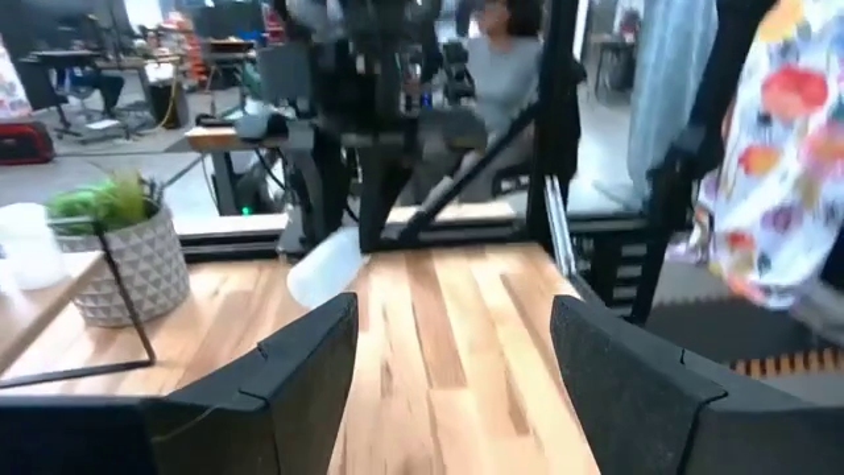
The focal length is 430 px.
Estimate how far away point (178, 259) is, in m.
0.572
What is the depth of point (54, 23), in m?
4.352
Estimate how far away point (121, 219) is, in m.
0.502
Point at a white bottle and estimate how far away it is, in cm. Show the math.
Location: (33, 261)
Endpoints: (16, 203), (40, 288)
Size in the image = √((40 - 16)² + (288 - 203)²) = 88 px
True size ≈ 6.8 cm
Depth = focal length × true size / size in the image = 430 × 6.8 / 88 = 33.2 cm
